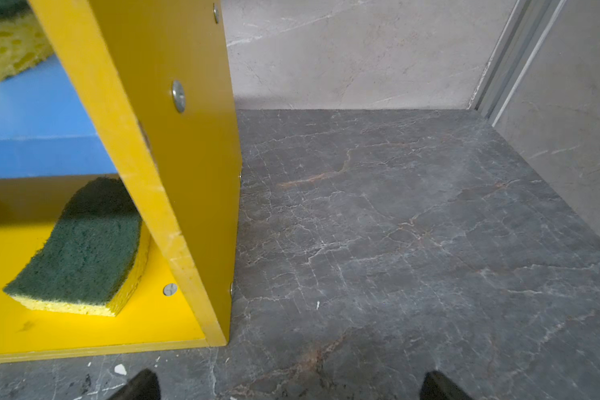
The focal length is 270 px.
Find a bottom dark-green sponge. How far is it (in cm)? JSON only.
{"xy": [86, 254], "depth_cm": 18.6}
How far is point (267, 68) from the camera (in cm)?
39.5
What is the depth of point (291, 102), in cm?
42.8
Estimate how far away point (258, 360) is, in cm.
17.5
